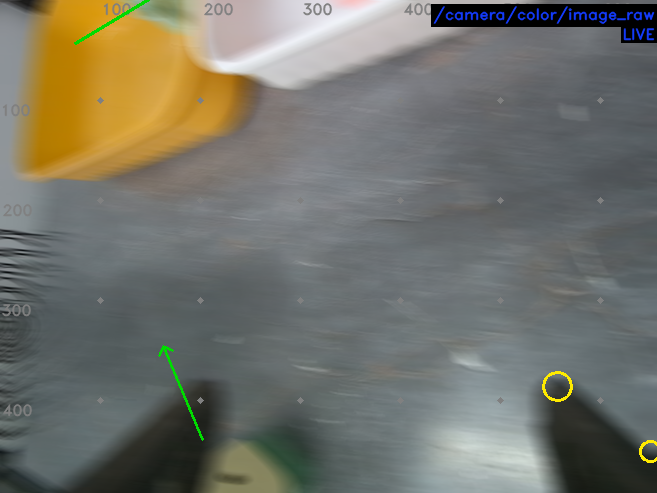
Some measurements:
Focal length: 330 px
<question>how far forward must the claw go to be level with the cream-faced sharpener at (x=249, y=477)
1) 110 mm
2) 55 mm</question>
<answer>2)</answer>
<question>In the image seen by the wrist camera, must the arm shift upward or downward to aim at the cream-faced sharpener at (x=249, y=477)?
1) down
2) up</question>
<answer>1)</answer>
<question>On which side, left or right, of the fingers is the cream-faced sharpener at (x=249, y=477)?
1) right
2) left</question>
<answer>2)</answer>
